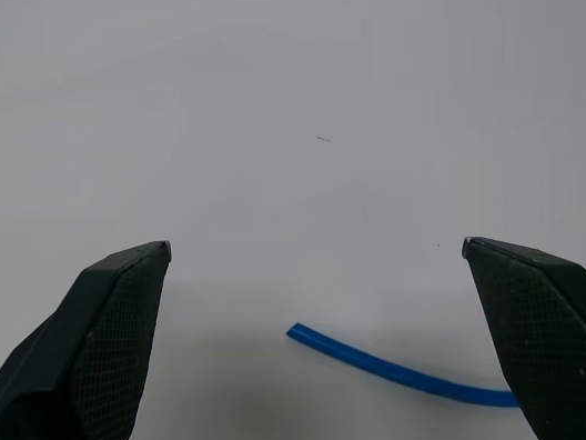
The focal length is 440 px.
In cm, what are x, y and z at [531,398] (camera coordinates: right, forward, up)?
(4.2, 7.8, -3.1)

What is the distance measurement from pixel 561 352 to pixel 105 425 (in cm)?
7.1

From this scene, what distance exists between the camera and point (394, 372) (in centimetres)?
13.2

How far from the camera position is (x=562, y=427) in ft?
0.231

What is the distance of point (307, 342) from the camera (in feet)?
0.442

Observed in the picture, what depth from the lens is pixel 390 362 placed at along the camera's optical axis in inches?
5.35

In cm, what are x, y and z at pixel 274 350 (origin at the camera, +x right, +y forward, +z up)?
(-0.6, 13.3, -3.9)

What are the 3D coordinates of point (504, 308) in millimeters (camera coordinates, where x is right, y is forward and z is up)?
(41, 87, -17)

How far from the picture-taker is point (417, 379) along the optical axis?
0.131 m

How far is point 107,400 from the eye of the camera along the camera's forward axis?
6.5cm

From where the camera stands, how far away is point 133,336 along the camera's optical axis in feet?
0.251

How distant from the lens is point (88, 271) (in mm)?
74

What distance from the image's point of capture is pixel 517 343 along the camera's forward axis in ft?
0.270
